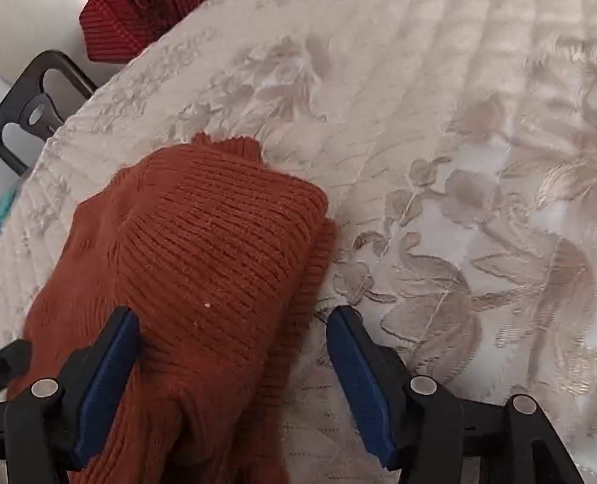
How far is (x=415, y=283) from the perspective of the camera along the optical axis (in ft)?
0.371

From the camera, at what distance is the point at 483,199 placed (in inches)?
4.46

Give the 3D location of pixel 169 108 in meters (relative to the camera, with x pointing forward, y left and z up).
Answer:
(0.305, 0.115, 0.121)

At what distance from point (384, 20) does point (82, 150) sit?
0.411 meters

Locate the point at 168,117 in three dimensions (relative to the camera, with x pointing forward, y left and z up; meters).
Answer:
(0.292, 0.110, 0.108)

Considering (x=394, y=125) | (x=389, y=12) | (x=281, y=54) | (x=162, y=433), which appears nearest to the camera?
(x=162, y=433)

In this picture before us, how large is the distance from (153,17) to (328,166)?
0.760 meters

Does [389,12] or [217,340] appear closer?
[217,340]

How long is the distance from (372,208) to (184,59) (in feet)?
1.094

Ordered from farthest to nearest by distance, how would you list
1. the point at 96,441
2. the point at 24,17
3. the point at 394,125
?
1. the point at 24,17
2. the point at 394,125
3. the point at 96,441

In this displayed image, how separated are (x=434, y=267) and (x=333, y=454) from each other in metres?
0.065

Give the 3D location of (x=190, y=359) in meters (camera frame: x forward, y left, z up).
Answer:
(0.101, 0.031, -0.035)

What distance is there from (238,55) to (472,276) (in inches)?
10.44

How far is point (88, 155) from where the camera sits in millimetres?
385

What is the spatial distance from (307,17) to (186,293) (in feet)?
0.799

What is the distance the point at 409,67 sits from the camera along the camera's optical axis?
16.3 centimetres

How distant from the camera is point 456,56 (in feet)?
0.488

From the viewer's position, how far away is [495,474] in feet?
0.198

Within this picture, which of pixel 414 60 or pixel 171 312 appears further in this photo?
pixel 414 60

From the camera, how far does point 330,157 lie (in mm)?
162

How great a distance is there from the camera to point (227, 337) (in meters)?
0.106

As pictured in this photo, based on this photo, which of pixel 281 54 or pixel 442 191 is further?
pixel 281 54

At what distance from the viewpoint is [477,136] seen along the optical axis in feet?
0.410
